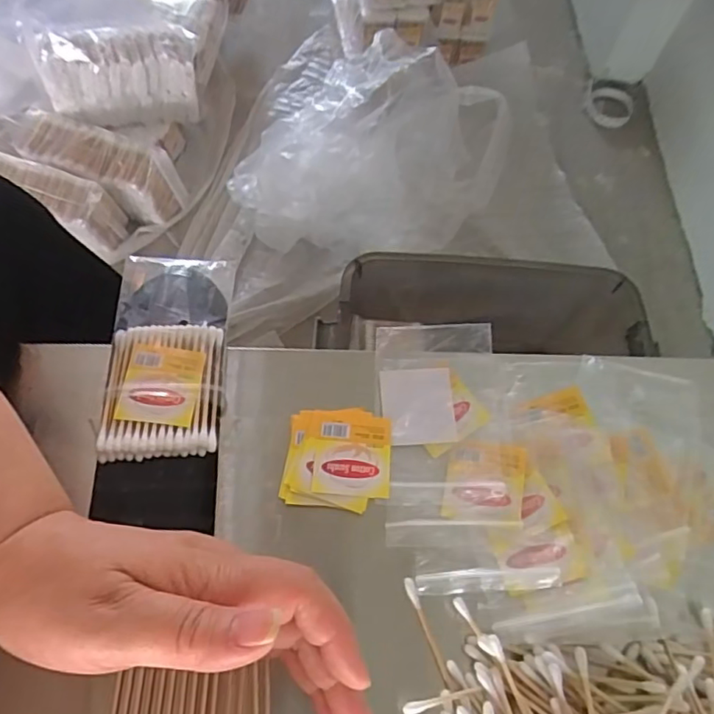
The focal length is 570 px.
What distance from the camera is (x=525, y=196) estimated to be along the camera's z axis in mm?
955

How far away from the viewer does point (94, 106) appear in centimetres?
82.3

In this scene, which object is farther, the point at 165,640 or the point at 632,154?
the point at 632,154

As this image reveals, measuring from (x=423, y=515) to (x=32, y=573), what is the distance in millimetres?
172

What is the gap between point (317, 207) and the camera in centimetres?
72.7

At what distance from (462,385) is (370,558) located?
0.10 metres

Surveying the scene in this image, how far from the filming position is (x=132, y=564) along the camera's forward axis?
0.20 meters

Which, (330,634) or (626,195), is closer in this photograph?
(330,634)

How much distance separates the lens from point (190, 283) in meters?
0.34

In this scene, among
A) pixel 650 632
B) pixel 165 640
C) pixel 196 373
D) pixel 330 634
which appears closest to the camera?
pixel 165 640

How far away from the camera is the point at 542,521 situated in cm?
28.3

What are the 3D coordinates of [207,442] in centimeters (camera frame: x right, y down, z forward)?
(-7.8, 4.4, 29.4)

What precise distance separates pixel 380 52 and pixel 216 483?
2.385ft

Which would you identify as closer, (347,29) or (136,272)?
(136,272)

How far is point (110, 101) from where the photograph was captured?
0.82 m

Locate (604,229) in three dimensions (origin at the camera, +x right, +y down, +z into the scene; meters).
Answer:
(0.411, -0.212, 0.943)

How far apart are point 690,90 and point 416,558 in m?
1.00

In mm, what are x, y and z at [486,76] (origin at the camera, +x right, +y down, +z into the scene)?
(237, -510, 1035)

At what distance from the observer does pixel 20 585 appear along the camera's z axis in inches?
7.74

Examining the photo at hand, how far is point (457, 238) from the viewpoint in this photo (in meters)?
0.92

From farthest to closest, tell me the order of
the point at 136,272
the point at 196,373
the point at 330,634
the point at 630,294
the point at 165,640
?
the point at 630,294 > the point at 136,272 > the point at 196,373 > the point at 330,634 > the point at 165,640

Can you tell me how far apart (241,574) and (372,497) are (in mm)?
95

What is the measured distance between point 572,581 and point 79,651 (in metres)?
0.21
